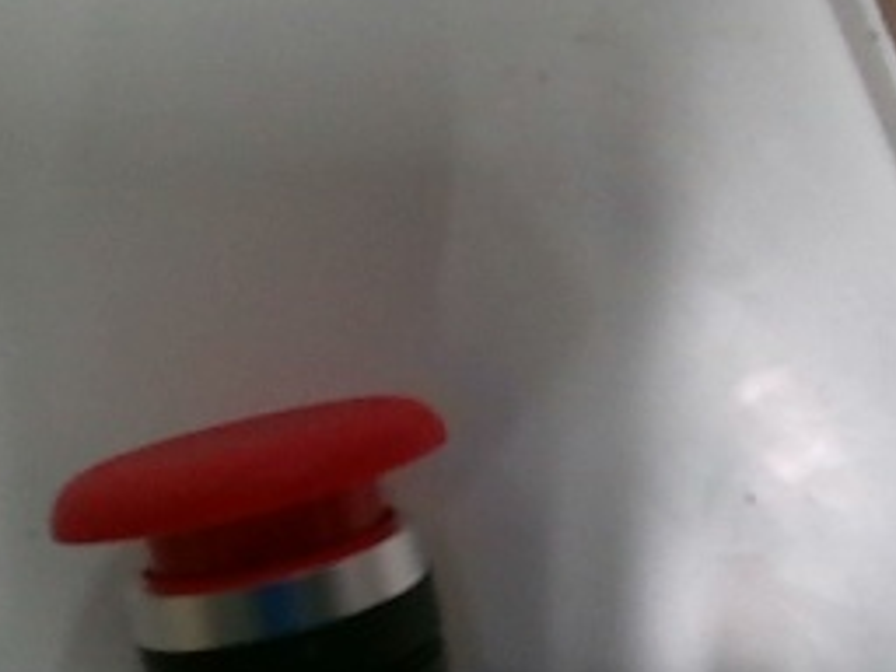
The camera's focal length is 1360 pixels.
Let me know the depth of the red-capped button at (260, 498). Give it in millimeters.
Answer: Maybe 133 mm.
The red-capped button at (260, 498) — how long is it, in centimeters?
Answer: About 3.4 cm.
